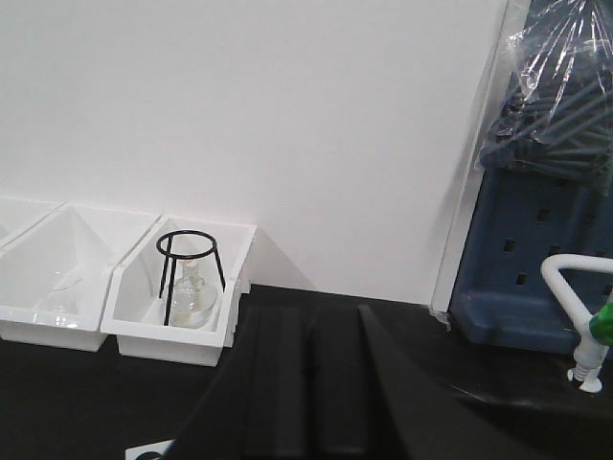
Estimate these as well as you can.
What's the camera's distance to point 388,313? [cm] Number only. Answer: 77.9
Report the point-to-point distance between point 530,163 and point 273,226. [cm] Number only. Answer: 38.9
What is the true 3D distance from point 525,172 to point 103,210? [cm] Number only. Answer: 65.3
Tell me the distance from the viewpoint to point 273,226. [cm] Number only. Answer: 77.8
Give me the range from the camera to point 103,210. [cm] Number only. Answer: 77.4
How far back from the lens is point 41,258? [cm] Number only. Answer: 70.0
